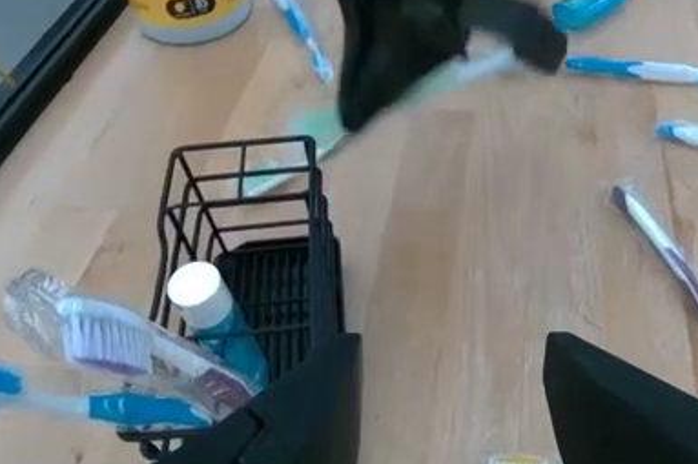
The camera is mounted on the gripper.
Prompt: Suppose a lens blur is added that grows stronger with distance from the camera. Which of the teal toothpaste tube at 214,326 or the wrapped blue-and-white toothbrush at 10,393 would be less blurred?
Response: the wrapped blue-and-white toothbrush

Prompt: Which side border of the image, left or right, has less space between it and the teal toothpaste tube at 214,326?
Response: left

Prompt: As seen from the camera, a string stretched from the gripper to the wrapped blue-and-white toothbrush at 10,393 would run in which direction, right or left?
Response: left

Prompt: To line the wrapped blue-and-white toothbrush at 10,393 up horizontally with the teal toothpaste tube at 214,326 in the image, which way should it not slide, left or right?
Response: left

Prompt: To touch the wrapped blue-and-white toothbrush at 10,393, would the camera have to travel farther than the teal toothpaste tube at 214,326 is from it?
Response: no

